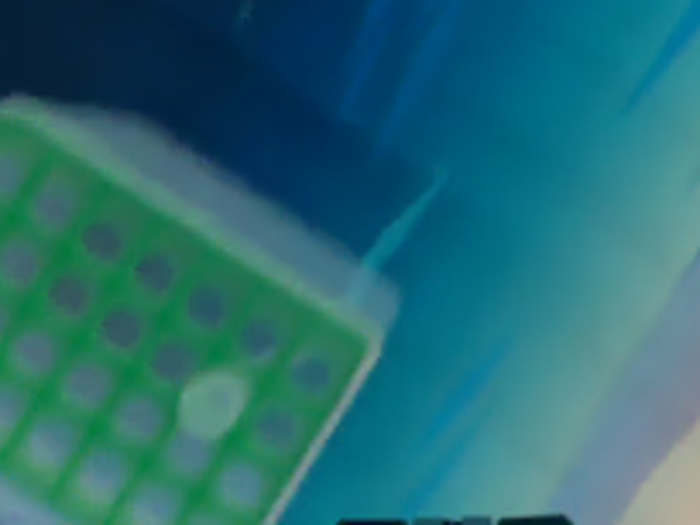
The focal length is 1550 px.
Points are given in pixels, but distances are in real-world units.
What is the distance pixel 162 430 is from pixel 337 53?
0.565 ft

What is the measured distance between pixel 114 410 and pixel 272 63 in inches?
6.51

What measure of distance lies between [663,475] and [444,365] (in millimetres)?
88

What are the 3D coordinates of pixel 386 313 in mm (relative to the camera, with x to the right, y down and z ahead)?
(13, 19, 564)

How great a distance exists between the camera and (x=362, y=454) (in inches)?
22.49

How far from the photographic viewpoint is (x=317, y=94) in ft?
1.825

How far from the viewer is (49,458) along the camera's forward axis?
446 mm

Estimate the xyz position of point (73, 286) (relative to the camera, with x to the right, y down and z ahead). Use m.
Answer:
(-0.076, 0.006, 0.439)

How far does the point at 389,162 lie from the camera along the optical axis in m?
0.556

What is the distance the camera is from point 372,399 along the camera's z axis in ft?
1.864

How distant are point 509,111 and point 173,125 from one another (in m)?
0.122

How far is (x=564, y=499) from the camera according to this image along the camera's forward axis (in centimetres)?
56.2

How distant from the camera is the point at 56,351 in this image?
442 mm

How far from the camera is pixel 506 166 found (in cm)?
55.0

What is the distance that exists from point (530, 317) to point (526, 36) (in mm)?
101

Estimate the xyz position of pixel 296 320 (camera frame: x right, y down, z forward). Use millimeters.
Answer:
(-15, 16, 433)

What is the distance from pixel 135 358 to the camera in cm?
43.9
